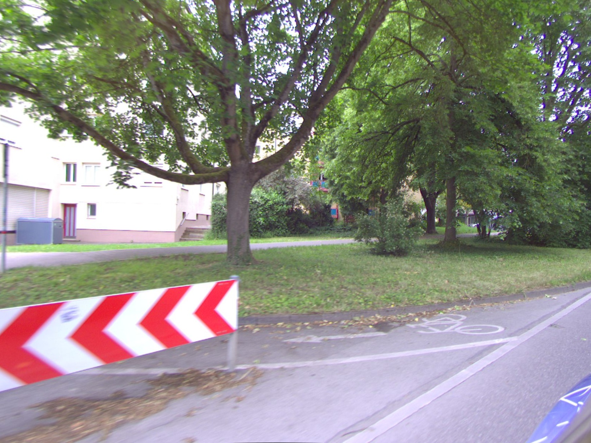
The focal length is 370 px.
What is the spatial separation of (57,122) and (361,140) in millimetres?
10995

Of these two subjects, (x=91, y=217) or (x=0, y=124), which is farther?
(x=91, y=217)

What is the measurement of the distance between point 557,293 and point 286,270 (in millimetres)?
5644

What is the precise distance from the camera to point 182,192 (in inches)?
903

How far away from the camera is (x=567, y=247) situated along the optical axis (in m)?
16.4

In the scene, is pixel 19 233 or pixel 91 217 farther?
pixel 91 217

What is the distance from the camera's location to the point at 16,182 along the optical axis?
18.6m

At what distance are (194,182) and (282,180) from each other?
18660 mm

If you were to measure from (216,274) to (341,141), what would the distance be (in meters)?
9.31

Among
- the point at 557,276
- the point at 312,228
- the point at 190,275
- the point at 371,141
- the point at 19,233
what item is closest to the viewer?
the point at 190,275

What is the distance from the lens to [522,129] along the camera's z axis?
12574 millimetres

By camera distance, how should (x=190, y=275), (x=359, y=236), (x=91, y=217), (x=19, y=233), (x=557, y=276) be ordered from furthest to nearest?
(x=91, y=217) > (x=19, y=233) > (x=359, y=236) > (x=557, y=276) > (x=190, y=275)

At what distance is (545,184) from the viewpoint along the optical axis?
42.5 ft

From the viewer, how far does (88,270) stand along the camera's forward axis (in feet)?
26.0

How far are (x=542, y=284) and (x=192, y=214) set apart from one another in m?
21.2

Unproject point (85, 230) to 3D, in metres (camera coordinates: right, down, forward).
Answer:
(-12.99, 0.57, 22.07)

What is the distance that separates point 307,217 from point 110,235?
45.0 ft

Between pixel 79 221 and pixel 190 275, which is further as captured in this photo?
pixel 79 221

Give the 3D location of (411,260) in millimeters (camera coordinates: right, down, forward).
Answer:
(3316, 1063, 10743)

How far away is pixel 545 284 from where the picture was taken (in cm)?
804

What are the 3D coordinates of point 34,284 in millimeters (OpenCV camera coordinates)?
(-4879, 1140, 6642)

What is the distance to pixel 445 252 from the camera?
43.1 feet

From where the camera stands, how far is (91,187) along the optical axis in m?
22.0
